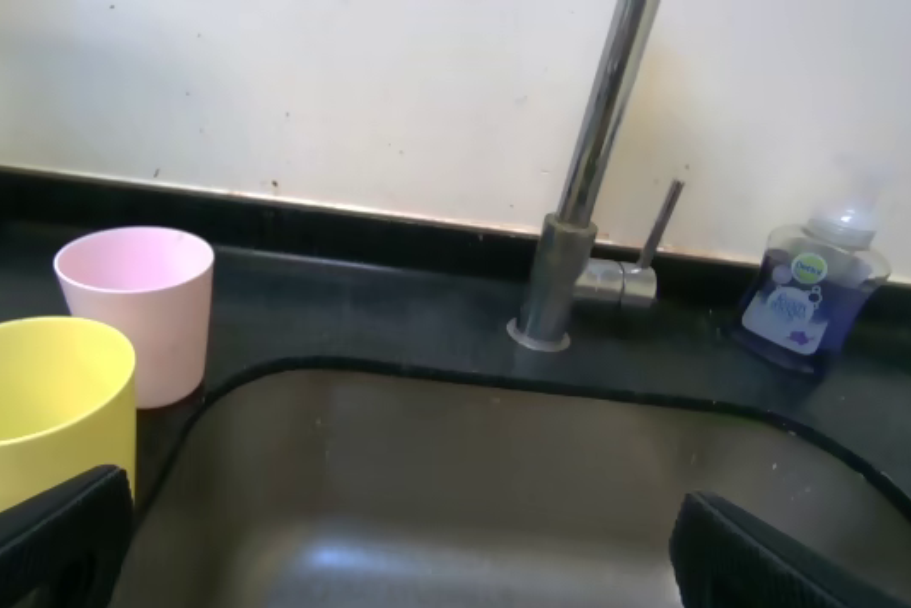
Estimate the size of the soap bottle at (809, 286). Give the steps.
Actual size ≈ 14.0 cm
Edge pixels: (764, 356), (873, 187)
Size in pixels = √((873 - 764)² + (356 - 187)²) = 201 px
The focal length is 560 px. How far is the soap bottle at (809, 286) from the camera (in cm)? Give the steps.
Distance = focal length · actual size / size in pixels = 560 · 14.0 / 201 = 39.0 cm
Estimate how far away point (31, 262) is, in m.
0.42
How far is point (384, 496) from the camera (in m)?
0.41
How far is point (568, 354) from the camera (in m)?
0.40
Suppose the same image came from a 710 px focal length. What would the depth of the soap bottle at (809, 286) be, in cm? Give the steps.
Distance = focal length · actual size / size in pixels = 710 · 14.0 / 201 = 49.5 cm
